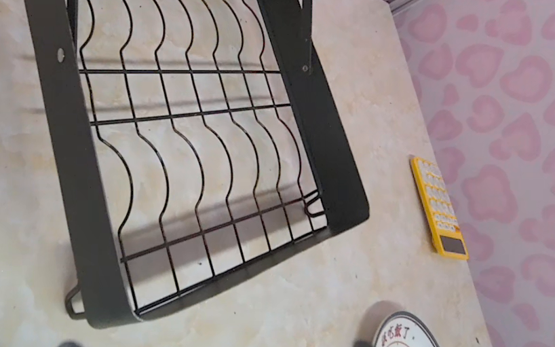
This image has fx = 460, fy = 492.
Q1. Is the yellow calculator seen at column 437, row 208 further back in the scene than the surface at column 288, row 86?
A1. yes

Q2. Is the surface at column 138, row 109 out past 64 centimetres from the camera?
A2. no

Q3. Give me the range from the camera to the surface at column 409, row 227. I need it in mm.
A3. approx. 674 millimetres

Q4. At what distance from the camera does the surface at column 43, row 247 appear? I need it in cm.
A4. approx. 28.3 centimetres

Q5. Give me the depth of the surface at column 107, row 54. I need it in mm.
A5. approx. 352 millimetres

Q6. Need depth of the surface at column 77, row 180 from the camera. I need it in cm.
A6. approx. 26.3 centimetres

